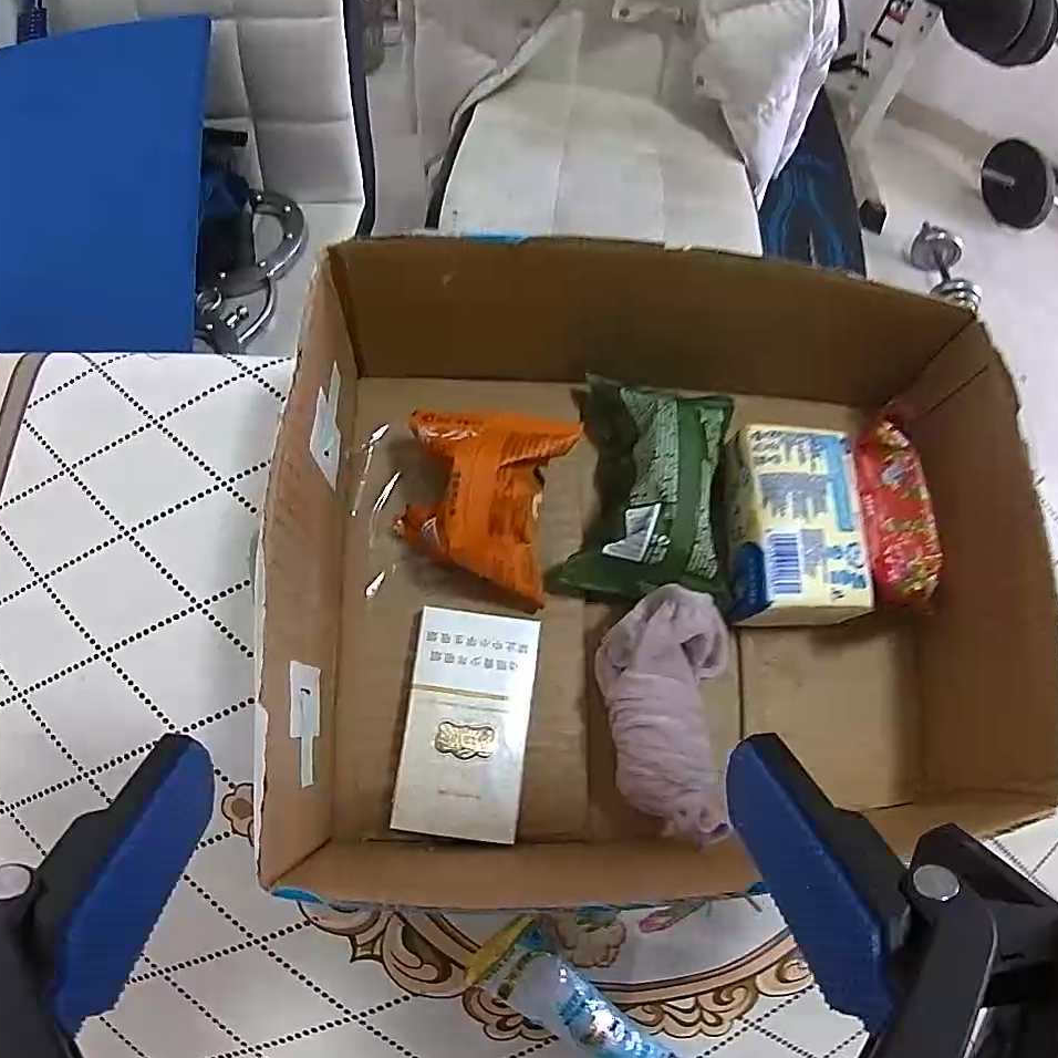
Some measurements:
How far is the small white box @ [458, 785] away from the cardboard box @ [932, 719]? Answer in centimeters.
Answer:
26.6 cm
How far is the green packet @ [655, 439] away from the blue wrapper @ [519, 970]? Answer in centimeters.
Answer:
26.2 cm
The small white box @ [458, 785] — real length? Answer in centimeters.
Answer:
10.5 cm
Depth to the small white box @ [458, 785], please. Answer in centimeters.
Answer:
29.3 cm
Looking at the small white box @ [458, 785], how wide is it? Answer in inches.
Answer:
2.2 in
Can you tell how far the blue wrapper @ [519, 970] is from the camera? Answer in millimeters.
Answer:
275 mm
